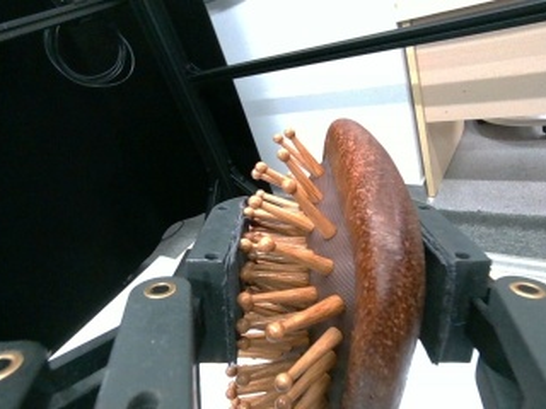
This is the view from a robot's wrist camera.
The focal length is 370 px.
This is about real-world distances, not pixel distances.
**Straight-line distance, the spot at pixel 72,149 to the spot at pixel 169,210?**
0.45 metres

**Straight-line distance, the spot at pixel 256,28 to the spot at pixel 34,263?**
1.11 metres

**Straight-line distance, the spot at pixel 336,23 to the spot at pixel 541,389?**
1.31 metres

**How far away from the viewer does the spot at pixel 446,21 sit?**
0.80 metres

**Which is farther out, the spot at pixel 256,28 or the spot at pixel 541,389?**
The spot at pixel 256,28

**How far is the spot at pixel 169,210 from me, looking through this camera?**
1.58 metres

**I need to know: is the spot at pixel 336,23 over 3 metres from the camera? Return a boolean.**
False

